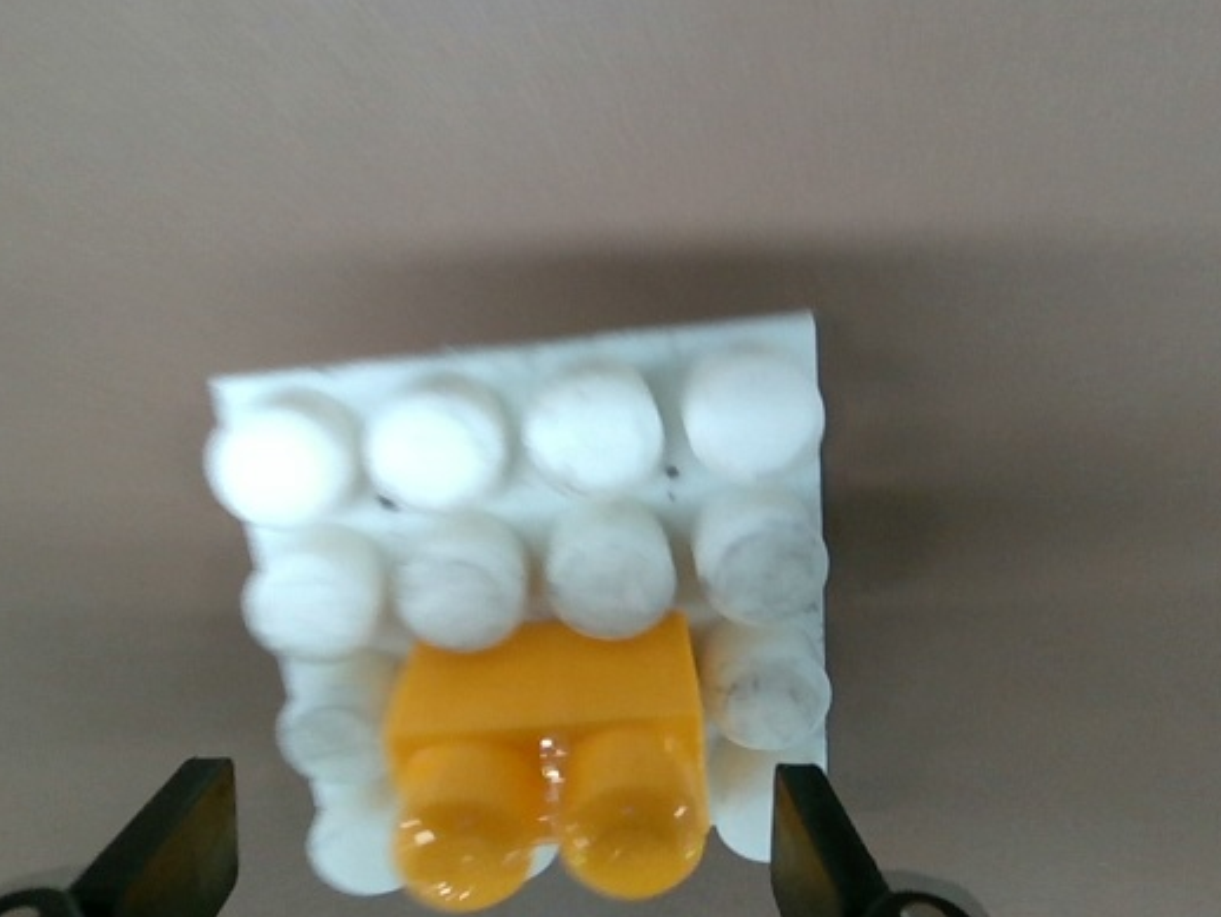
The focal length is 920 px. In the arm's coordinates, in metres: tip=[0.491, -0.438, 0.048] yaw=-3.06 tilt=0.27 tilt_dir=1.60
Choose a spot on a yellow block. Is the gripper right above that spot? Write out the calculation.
Yellow block: pixel (550, 772)
Where the gripper would land: (508, 783)
Error right in the image: about 0.008 m
Error up in the image: about -0.004 m
Image right, in the arm's axes = (cos(yaw), sin(yaw)) = (cos(-3.06), sin(-3.06)) = (-0.997, -0.082)
Image up, in the arm's axes = (-sin(yaw), cos(yaw)) = (0.082, -0.997)
Move = error right * image right + error up * image up = 0.008 * (-0.997, -0.082) + (-0.004) * (0.082, -0.997) = (-0.008, 0.003) m
Target = tip + move = (0.491, -0.438) + (-0.008, 0.003) = (0.483, -0.435) m
Length of the move = sqrt((-0.008)^2 + 0.003^2) = 0.009 m
Lined up (within 0.02 m)? 0.009 < 0.02, so yes
